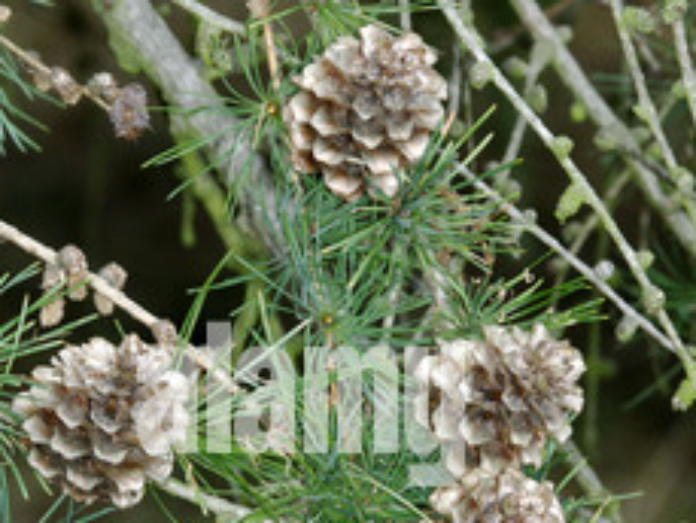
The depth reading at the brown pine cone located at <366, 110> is 38 centimeters.
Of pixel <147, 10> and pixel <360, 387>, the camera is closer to pixel <360, 387>.
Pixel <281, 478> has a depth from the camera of 39 centimeters.
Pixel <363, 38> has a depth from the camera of 38 centimeters.
